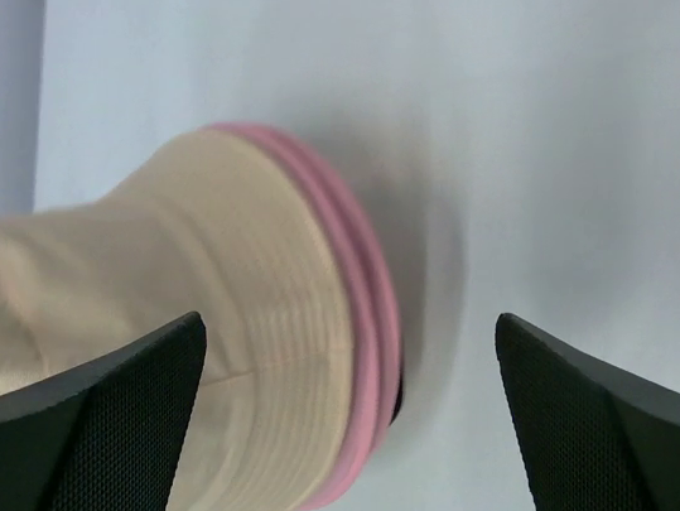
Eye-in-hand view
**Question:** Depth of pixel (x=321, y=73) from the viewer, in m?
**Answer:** about 0.439 meters

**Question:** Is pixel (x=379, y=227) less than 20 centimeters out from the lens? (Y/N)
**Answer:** N

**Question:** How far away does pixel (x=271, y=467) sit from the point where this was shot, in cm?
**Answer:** about 25.0 centimeters

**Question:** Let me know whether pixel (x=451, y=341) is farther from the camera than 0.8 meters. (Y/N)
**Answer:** N

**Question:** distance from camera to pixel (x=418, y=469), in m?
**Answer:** about 0.367 meters

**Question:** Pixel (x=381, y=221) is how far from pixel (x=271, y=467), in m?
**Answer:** about 0.207 meters

